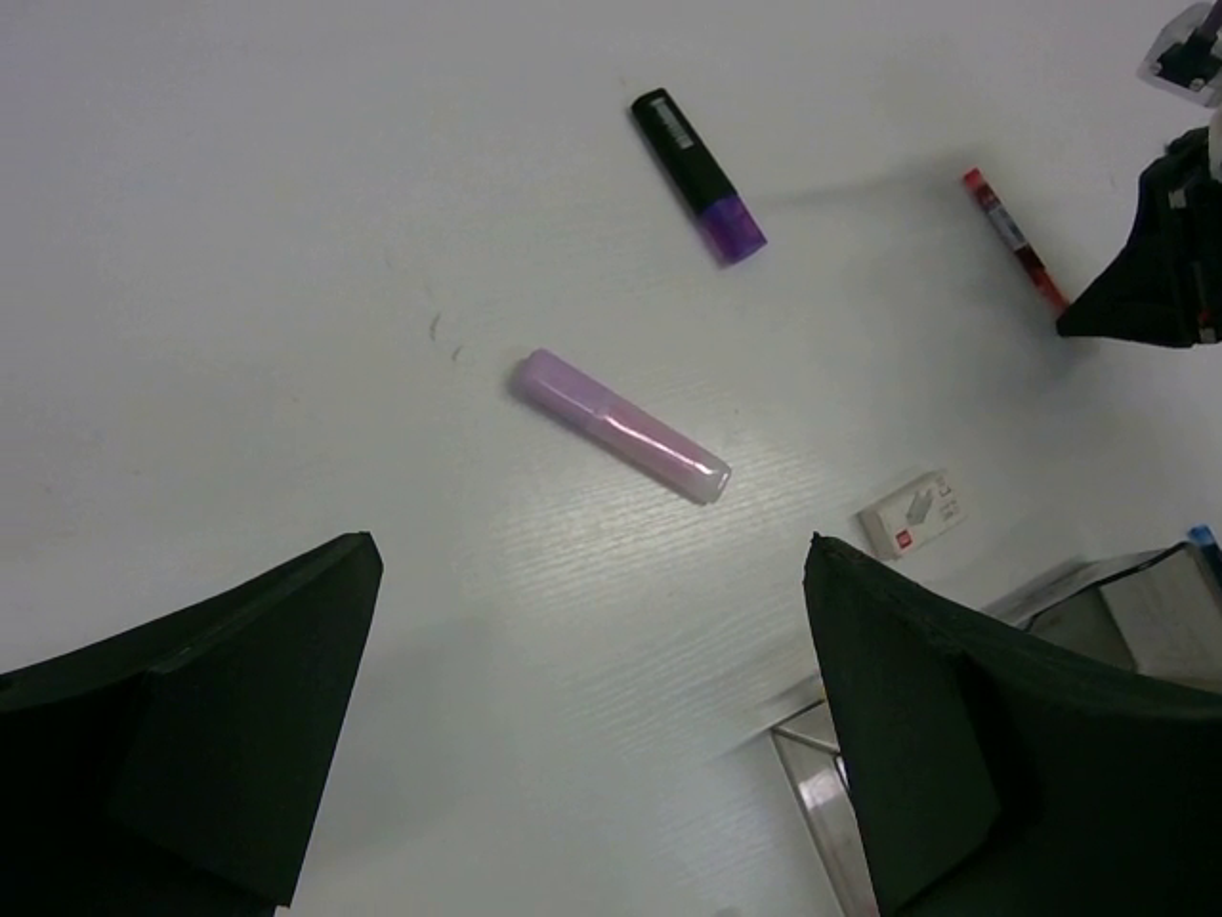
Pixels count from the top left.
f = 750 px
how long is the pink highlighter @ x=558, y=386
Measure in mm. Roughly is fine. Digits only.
120

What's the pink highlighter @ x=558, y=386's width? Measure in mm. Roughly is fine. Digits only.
24

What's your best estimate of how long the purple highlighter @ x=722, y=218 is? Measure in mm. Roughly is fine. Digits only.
106

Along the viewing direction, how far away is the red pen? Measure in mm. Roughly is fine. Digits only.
476

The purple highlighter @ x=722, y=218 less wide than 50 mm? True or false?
true

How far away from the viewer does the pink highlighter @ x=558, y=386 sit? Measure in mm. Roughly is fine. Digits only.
363

